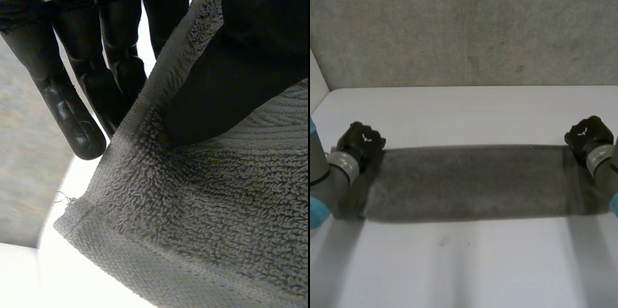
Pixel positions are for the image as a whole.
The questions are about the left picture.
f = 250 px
Question: Of the point at <26, 114> and the point at <87, 289>, is the latter farther from the camera? True or false?
Answer: False.

Question: Which of the point at <71, 283> or the point at <57, 182> is the shorter distance from the camera?
Answer: The point at <71, 283>.

Question: What's the z-distance of the point at <44, 241> from the camera?
Answer: 0.536 m.

Question: What depth would a depth sensor at the camera report for the point at <16, 183>?
Answer: 0.541 m.

